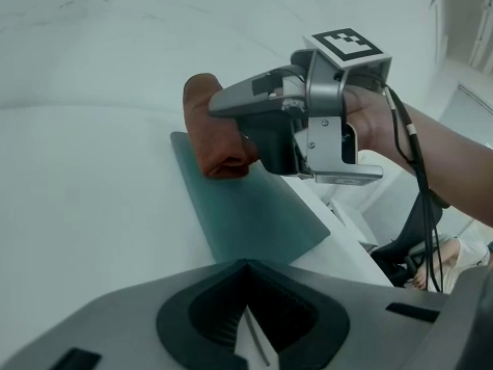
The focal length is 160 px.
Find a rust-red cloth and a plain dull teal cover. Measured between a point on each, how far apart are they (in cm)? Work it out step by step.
Rust-red cloth: at (223, 155), depth ≈ 14.9 cm
Plain dull teal cover: at (263, 232), depth ≈ 15.4 cm
Gap across the image ≈ 8.6 cm
Depth gap = 15.4 − 14.9 = 0.5 cm
Distance = √(gap across the image² + depth gap²) = √(8.6² + 0.5²) = 8.6 cm
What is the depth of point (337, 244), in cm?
19.3
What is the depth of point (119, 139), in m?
0.169
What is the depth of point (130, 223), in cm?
10.4
